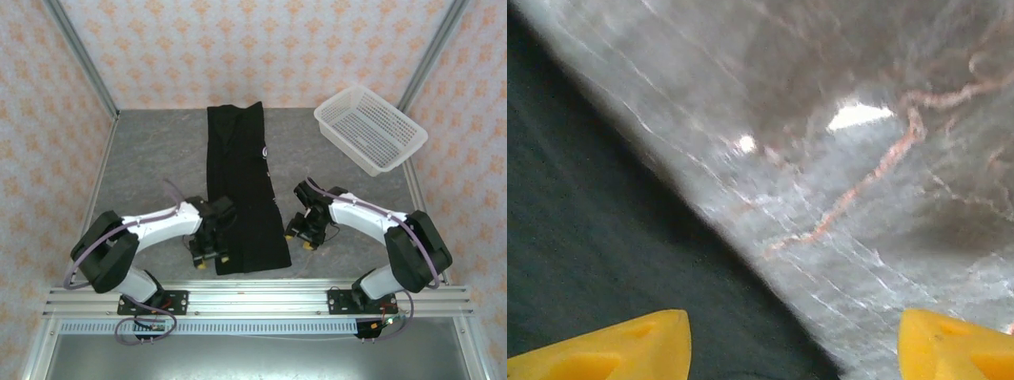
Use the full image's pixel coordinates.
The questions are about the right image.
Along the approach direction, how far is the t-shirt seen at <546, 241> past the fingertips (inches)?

The t-shirt seen at <546, 241>: 1.9 in.

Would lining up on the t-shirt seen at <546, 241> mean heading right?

nope

